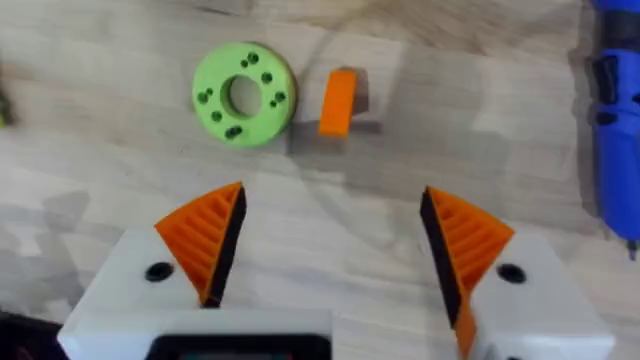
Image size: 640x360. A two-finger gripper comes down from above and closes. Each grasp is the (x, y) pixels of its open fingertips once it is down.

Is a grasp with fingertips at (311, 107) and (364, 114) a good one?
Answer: Yes

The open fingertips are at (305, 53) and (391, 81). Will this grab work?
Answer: No

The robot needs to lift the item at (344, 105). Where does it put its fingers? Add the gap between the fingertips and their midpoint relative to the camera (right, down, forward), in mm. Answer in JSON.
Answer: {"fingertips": [[311, 97], [368, 104]], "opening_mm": 42, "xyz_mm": [11, -54, 269]}

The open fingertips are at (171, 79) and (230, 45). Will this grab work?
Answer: No

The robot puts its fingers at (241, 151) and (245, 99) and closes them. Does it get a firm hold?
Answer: Yes

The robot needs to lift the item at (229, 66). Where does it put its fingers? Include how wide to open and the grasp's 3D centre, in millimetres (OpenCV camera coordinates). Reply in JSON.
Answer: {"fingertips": [[227, 32], [247, 90]], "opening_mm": 51, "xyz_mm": [-77, -99, 323]}

